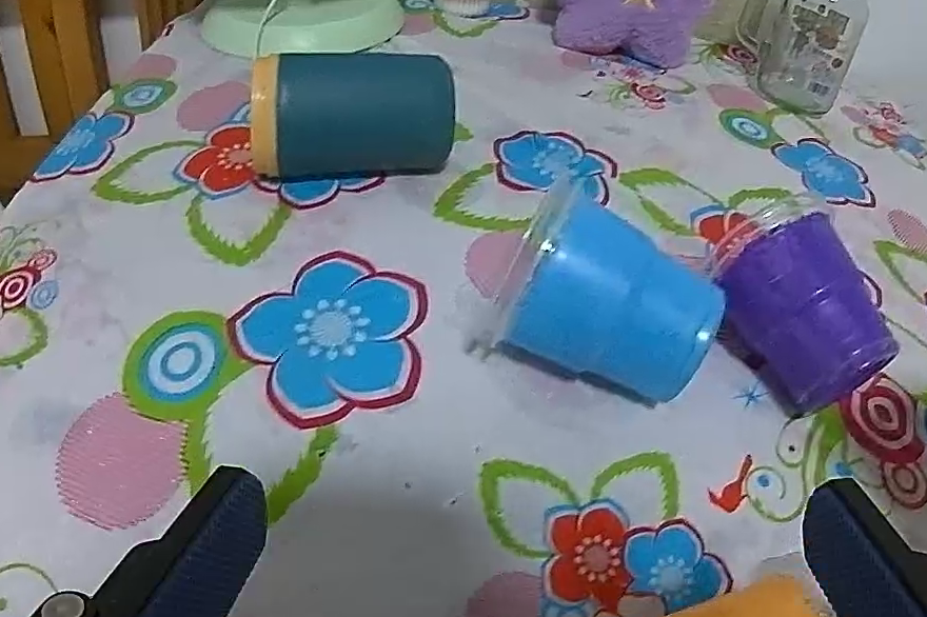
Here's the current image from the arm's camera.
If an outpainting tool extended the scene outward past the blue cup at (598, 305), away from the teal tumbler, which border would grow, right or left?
right
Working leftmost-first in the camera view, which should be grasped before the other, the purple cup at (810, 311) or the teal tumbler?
the teal tumbler
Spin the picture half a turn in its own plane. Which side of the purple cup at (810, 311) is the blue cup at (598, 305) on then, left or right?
right
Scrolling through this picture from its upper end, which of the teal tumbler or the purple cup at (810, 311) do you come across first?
the teal tumbler
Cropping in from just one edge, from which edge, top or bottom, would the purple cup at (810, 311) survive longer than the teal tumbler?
top
